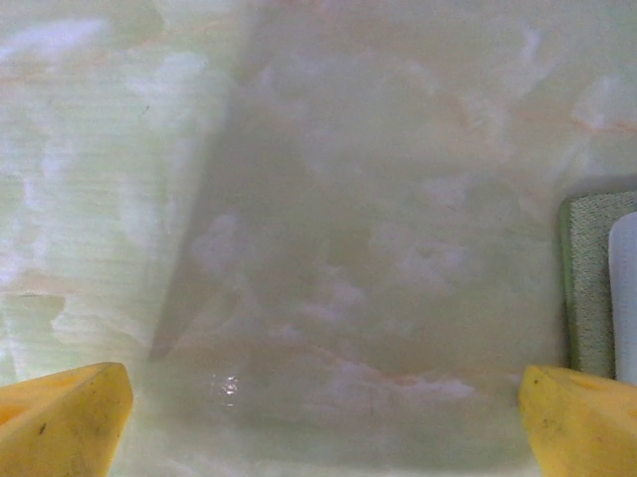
### From point (42,183), how far is point (524,298)? [m]
approximately 0.119 m

### Estimate the camera's range to point (188,226). [m]
approximately 0.093 m

### Length of the straight line joining point (217,103) and point (399,157)? [m]
approximately 0.044 m

### Depth to point (524,298), please. [m]
approximately 0.092 m

### Depth of point (217,103) from the viewer? [m]
approximately 0.090 m

### what is distance of point (459,281) to the camera
[m]
approximately 0.092 m

